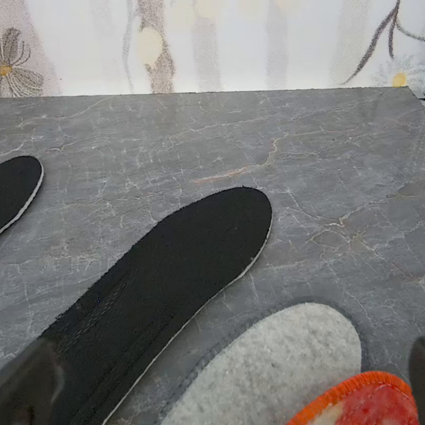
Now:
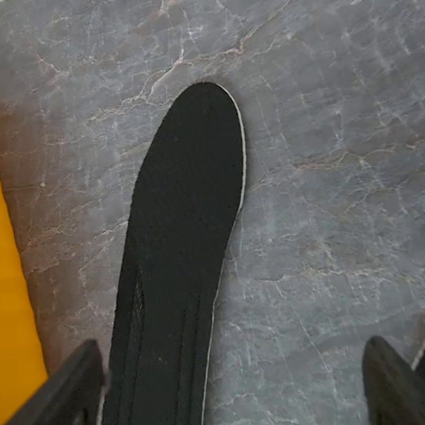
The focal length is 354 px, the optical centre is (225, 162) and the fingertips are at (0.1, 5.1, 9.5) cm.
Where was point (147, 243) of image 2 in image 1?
out of view
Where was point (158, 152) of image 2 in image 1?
out of view
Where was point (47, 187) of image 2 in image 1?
out of view
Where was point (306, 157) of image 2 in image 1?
[76, 200]
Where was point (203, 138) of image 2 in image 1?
[10, 183]
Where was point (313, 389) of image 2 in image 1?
[12, 329]
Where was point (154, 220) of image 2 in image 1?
out of view
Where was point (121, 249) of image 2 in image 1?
out of view
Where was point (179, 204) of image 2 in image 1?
out of view
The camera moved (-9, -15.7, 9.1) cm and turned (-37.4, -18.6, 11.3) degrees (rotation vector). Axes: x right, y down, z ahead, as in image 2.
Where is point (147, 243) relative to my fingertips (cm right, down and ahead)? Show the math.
Same point in image 1: out of view, so can't triangulate
Depth ≈ 22.7 cm
Right of the camera ≈ -5.0 cm
Down from the camera ≈ 4.8 cm
From the fingertips = (right, down, depth) - fingertips = (-5.0, 4.8, 22.7) - (0.1, 5.1, 9.5) = (-5.1, -0.3, 13.2) cm
Between the fingers? no
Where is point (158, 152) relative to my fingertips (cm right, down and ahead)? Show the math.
Same point in image 1: out of view, so can't triangulate
Depth ≈ 24.1 cm
Right of the camera = (x - centre x) * depth / focal length = (158 - 225) * 24.1 / 354 = -4.6 cm
Down from the camera = (y - centre y) * depth / focal length = (152 - 162) * 24.1 / 354 = -0.7 cm
From the fingertips = (right, down, depth) - fingertips = (-4.6, -0.7, 24.1) - (0.1, 5.1, 9.5) = (-4.7, -5.8, 14.6) cm
Between the fingers? no
